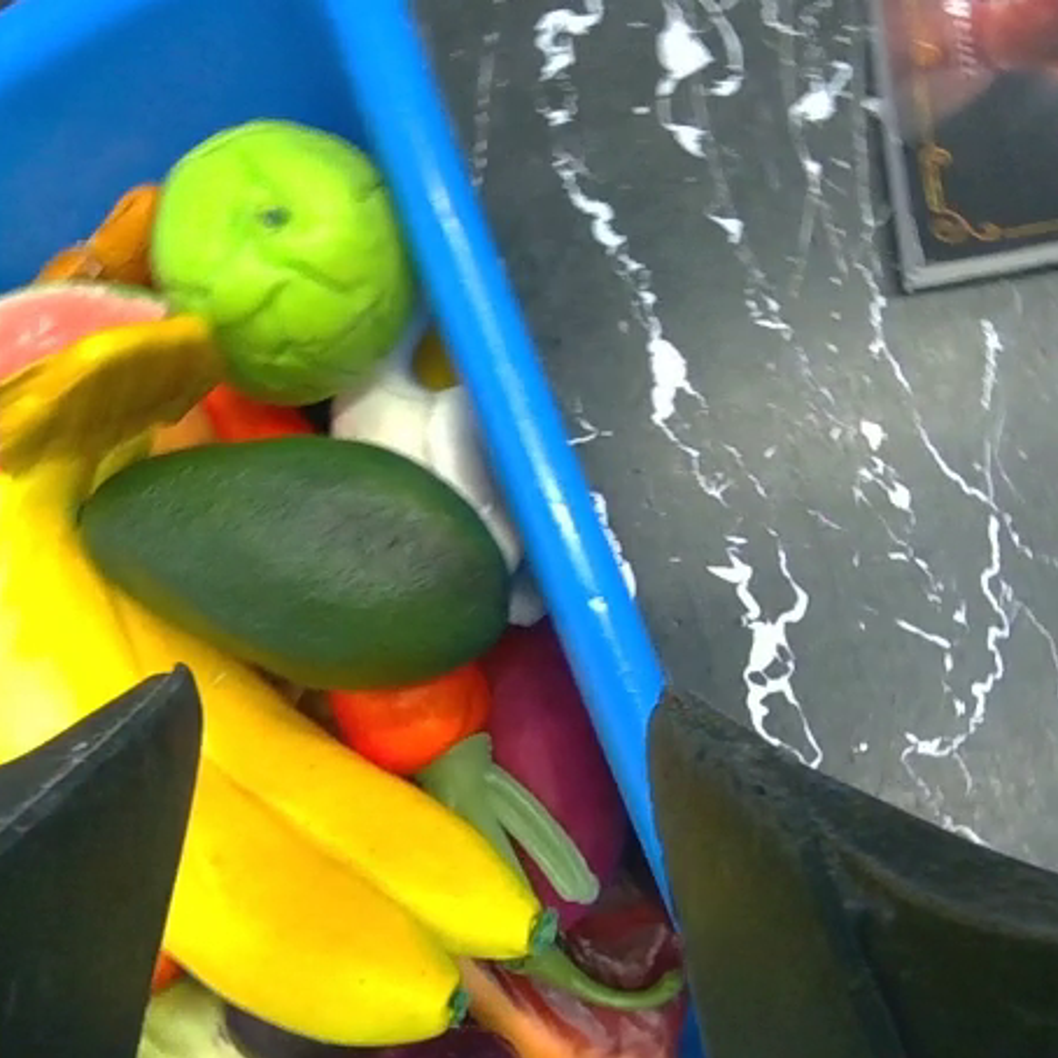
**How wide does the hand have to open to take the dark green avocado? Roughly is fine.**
Approx. 2 in

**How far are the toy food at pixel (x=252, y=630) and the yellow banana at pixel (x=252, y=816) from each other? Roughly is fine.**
Approx. 2 in

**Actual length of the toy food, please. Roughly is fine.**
Approx. 4 in

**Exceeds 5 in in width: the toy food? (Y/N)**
N

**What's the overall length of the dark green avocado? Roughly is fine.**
Approx. 4 in

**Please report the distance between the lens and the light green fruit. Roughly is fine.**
Approx. 9 in

